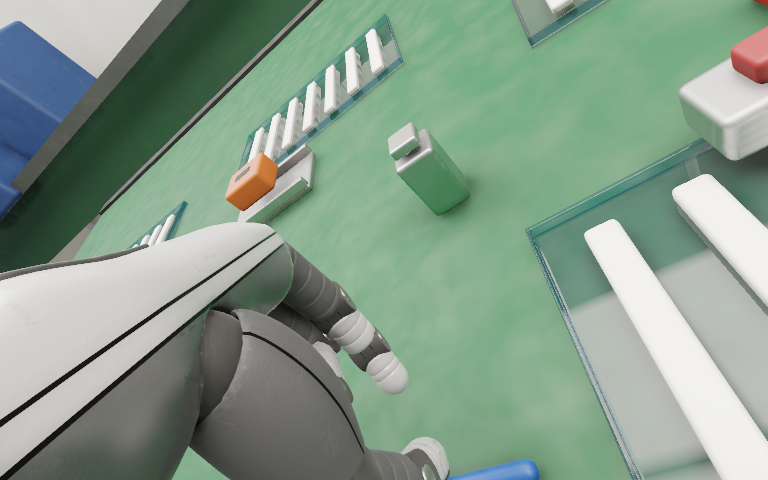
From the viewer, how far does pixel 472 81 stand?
1.198 feet

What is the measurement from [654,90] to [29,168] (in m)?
1.996

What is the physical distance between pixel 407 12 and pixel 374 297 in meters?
0.462

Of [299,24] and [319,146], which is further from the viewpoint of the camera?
[299,24]

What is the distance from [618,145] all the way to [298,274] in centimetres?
19.0

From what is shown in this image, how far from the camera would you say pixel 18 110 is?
1573 millimetres

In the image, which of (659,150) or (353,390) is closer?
(659,150)

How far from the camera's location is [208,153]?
0.897 metres

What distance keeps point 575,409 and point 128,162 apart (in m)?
1.917

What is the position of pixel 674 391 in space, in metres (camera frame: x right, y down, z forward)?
(0.099, 0.052, 0.143)

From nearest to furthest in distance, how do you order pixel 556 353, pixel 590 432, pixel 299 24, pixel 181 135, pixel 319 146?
pixel 590 432 → pixel 556 353 → pixel 319 146 → pixel 299 24 → pixel 181 135

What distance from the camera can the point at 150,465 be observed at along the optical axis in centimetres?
6.0

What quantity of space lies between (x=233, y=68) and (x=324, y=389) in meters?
1.595

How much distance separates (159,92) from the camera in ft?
4.926

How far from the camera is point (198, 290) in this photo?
0.269 ft

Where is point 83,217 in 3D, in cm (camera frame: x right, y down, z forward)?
(-133.7, -10.0, 186.2)

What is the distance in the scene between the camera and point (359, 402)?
0.799 ft

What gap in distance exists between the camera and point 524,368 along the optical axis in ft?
0.631

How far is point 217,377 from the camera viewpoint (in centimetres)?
7.7

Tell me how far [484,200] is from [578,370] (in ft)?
0.412

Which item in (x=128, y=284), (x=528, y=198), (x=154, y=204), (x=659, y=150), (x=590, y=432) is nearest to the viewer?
(x=128, y=284)

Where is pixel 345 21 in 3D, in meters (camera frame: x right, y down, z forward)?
(-0.072, -0.406, 0.778)
